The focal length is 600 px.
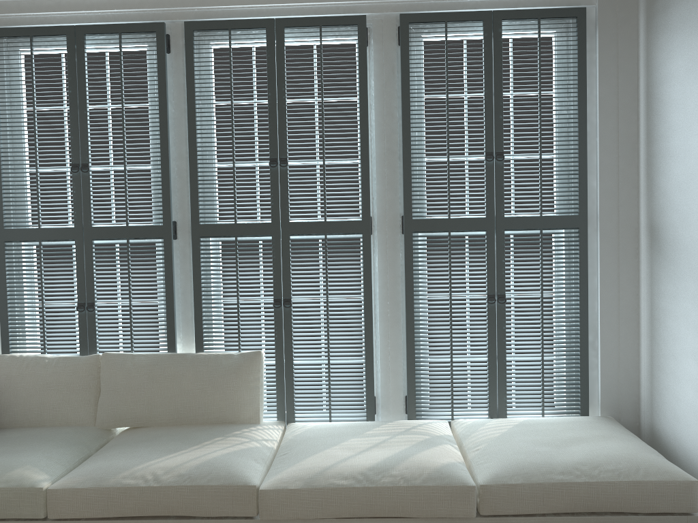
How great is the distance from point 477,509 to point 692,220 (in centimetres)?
139

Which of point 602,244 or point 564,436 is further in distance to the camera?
point 602,244

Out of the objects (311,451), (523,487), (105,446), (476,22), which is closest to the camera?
(523,487)

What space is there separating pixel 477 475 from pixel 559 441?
0.45m

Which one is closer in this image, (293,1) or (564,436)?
(564,436)

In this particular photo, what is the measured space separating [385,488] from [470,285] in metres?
1.10

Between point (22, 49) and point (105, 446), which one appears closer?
point (105, 446)

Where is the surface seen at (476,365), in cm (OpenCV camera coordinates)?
(61, 50, 289)

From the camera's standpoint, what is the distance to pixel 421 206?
2932mm

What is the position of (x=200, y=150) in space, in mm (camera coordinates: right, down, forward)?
(-712, -529, 2888)

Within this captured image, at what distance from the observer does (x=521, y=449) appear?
239 cm

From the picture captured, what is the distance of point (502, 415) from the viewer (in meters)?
2.89

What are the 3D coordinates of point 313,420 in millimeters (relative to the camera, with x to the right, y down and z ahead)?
(-173, 771, 2928)

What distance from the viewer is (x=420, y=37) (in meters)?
2.90

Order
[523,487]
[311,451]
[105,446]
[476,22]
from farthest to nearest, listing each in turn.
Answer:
[476,22]
[105,446]
[311,451]
[523,487]

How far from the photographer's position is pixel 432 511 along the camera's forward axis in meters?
2.14

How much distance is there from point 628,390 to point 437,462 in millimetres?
1184

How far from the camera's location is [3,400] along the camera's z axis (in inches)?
111

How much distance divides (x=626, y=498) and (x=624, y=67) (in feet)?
6.23

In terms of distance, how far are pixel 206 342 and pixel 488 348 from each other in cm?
138

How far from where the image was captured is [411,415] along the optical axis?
2.91m

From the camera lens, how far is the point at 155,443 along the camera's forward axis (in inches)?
101

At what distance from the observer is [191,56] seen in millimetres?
2868
